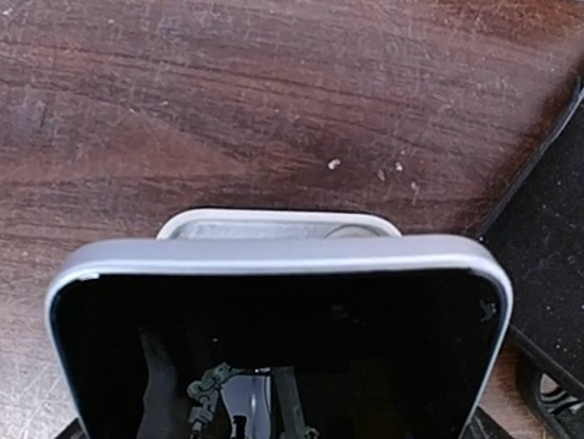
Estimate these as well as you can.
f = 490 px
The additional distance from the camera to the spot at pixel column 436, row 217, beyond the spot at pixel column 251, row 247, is 8.9 centimetres.
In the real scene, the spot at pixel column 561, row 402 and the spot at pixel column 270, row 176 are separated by 13.3 centimetres, point to point.
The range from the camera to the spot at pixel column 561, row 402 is 15.3 centimetres.
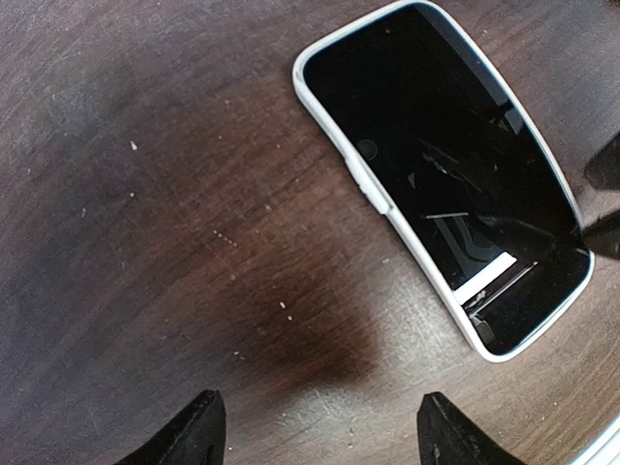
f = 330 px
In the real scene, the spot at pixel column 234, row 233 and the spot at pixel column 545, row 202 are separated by 12.9 centimetres, point to point.
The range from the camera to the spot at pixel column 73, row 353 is 12.6 centimetres.
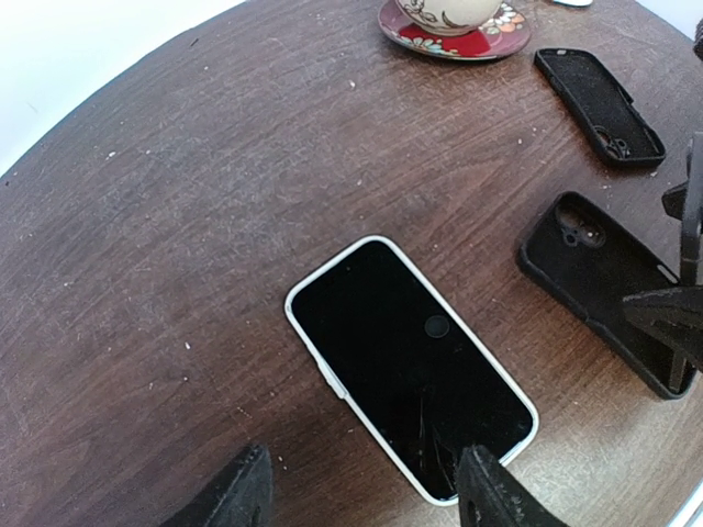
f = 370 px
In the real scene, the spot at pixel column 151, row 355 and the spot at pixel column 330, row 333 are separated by 12.8 centimetres, point to point.
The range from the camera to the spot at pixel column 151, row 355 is 22.0 centimetres.
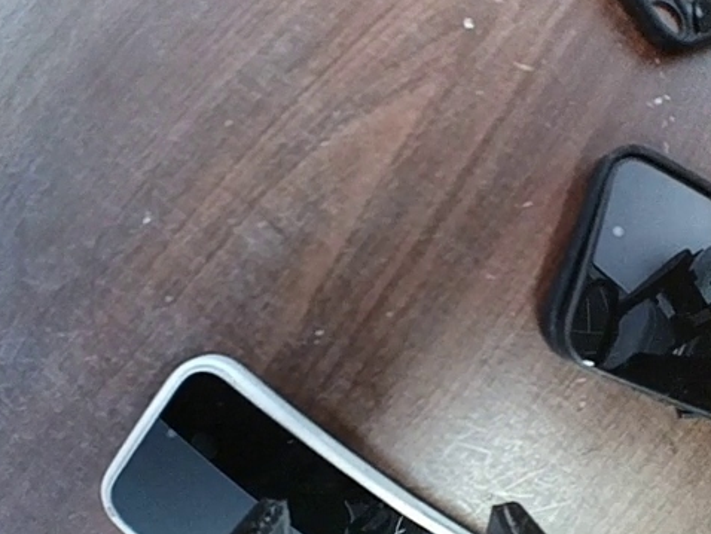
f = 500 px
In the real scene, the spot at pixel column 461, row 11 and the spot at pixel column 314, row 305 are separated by 11.4 centimetres, point to point.
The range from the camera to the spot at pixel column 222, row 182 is 16.1 centimetres.
